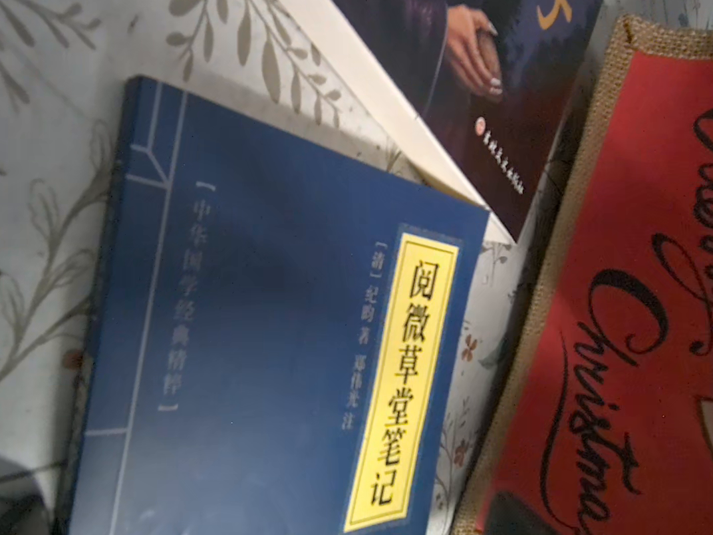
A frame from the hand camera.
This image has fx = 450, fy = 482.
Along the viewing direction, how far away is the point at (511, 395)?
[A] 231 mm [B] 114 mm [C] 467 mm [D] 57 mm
[A]

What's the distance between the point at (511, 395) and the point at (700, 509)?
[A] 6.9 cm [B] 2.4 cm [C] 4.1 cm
[A]

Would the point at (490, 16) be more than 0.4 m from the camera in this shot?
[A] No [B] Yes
[A]

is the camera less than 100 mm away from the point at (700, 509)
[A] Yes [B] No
[B]

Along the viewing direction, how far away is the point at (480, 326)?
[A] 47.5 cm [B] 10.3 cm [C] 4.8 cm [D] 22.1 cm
[D]

